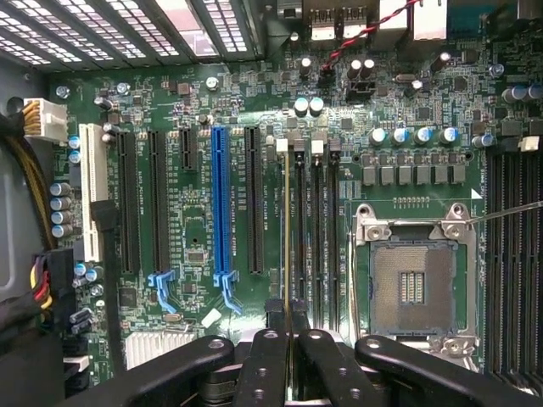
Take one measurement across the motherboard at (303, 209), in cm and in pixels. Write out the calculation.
True size ≈ 28.1 cm
Edge pixels: (71, 218), (518, 202)
Size in the image = √((518 − 71)² + (218 − 202)²) = 447 px
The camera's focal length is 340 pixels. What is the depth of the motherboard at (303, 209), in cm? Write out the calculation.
Distance = focal length × true size ÷ size in the image = 340 × 28.1 ÷ 447 = 21.4 cm
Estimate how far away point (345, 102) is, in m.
0.204
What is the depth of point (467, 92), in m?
0.198
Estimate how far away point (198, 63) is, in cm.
21.0
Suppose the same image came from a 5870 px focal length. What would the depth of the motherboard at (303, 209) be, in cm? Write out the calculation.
Distance = focal length × true size ÷ size in the image = 5870 × 28.1 ÷ 447 = 369.0 cm
